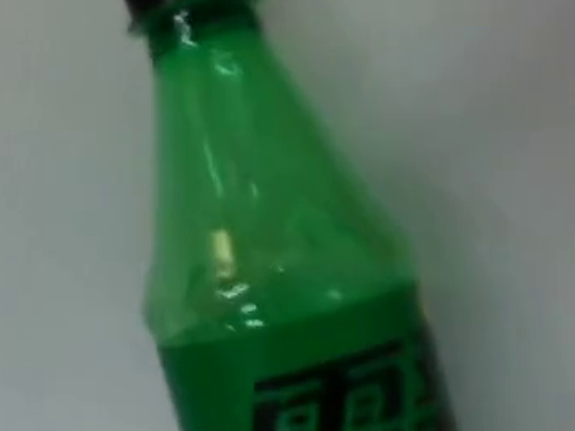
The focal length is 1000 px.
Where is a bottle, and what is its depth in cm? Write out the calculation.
Position in the image: (287, 317)
Edge pixels: (160, 350), (414, 281)
Span in the image = √((414 − 160)² + (350 − 281)²) = 263 px
True span ≈ 5.7 cm
Distance from the camera = focal length × true span ÷ span in the image = 1000 × 5.7 ÷ 263 = 21.7 cm
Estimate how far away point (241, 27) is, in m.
0.218
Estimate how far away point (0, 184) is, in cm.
26.0
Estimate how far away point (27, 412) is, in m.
0.264
